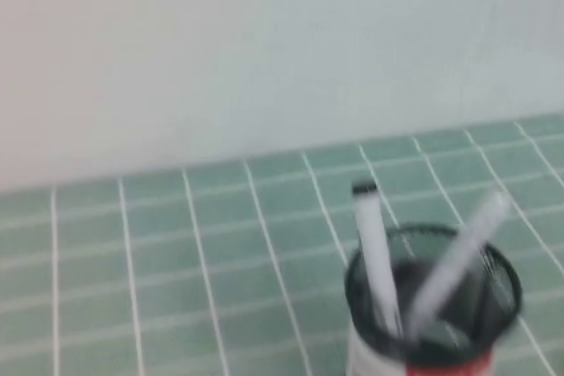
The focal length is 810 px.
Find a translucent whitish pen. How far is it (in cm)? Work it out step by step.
Pixel: (367, 200)
Edges: (363, 183), (389, 333)
Size in the image = sqrt((389 - 363)**2 + (333 - 183)**2) = 152 px
Real size ~ 7.4 cm
Depth = focal length * real size / size in the image = 810 * 7.4 / 152 = 39.4 cm
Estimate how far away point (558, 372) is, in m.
0.500
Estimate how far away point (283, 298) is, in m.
0.538
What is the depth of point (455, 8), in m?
0.627
